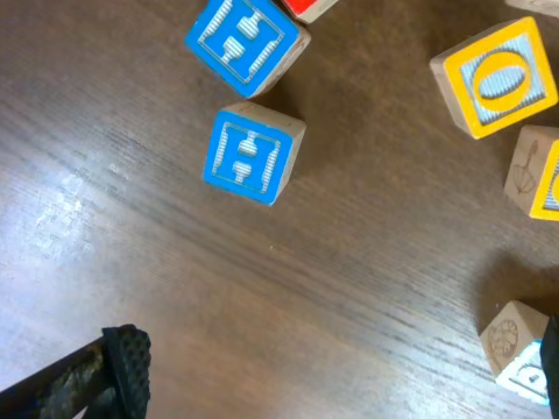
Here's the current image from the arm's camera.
The gap from the gripper tips to the yellow-bordered cube at (492, 73) is around 10.0 cm.
